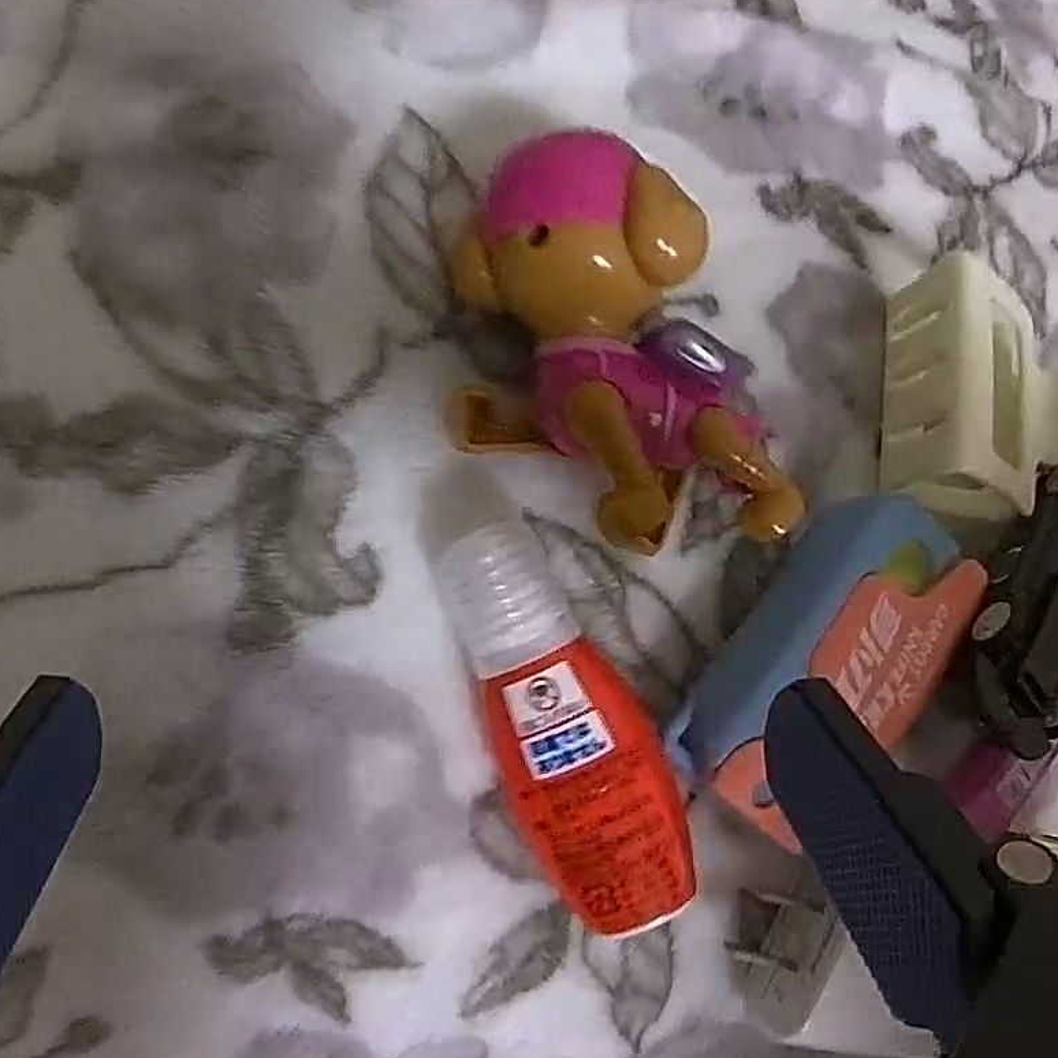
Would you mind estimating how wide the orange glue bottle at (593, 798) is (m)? Close to 0.026 m.
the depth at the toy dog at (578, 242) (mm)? It's roughly 137 mm from the lens.
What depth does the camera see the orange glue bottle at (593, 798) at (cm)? Looks like 12.8 cm.
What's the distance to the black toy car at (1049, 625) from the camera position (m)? 0.135 m, roughly.
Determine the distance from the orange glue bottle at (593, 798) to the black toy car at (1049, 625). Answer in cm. About 10.2 cm.
